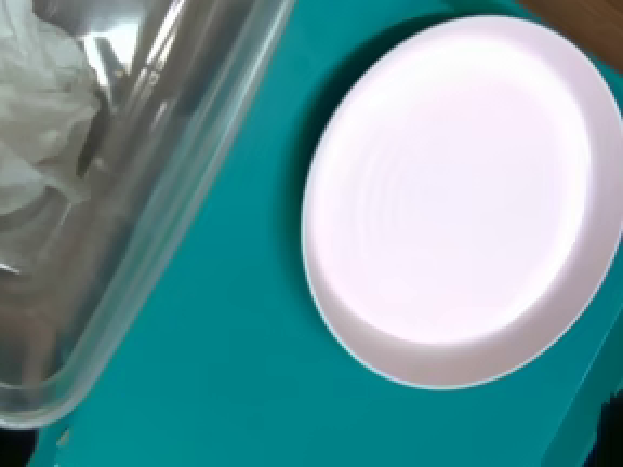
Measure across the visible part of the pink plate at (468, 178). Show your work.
True size ≈ 18.5 cm
Edges: (466, 20), (466, 385)
Size in pixels = 385 - 20 = 365 px
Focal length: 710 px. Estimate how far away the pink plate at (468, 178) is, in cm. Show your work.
Depth = focal length × true size / size in pixels = 710 × 18.5 / 365 = 36.0 cm
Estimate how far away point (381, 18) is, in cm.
33.0
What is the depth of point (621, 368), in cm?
41.1
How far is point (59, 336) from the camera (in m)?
0.30
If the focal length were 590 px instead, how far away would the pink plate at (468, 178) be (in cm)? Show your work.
Depth = focal length × true size / size in pixels = 590 × 18.5 / 365 = 29.9 cm
